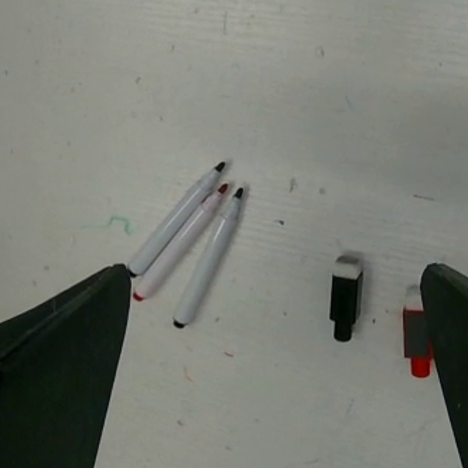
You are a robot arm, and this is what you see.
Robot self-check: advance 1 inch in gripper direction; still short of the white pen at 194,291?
Yep
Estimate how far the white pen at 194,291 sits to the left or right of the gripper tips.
2 inches to the left
